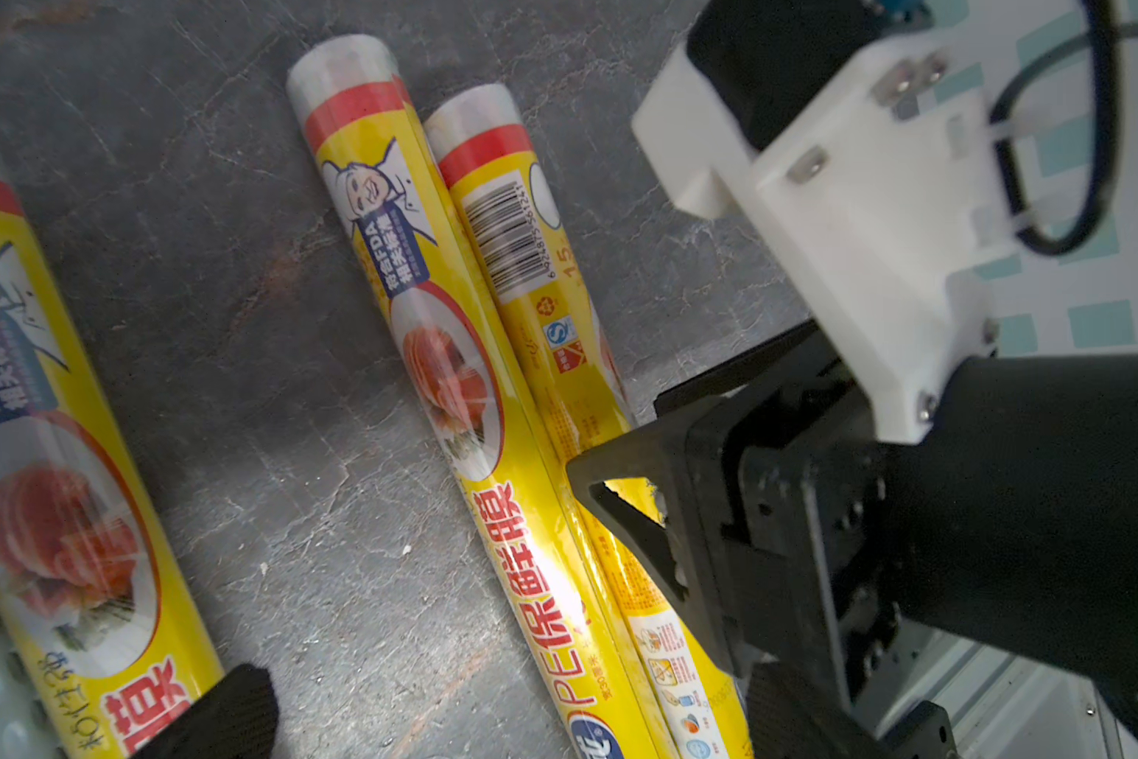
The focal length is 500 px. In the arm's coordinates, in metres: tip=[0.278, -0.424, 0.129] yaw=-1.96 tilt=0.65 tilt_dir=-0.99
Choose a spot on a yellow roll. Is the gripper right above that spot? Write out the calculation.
Yellow roll: at (352, 102)
Spot straight below the gripper: (393, 565)
Offset right in the picture ≈ -0.022 m
Offset up in the picture ≈ 0.149 m
Picture right, in the arm's axes = (cos(yaw), sin(yaw)) = (cos(-1.96), sin(-1.96)) = (-0.379, -0.925)
Picture up, in the arm's axes = (-sin(yaw), cos(yaw)) = (0.925, -0.379)
Move = offset right × picture right + offset up × picture up = -0.022 × (-0.379, -0.925) + 0.149 × (0.925, -0.379) = (0.146, -0.036) m
New position = tip + move = (0.278, -0.424) + (0.146, -0.036) = (0.424, -0.460) m
Length of the move = √(0.146² + (-0.036)²) = 0.150 m
Lined up (within 0.02 m)? 0.150 ≥ 0.02, so no
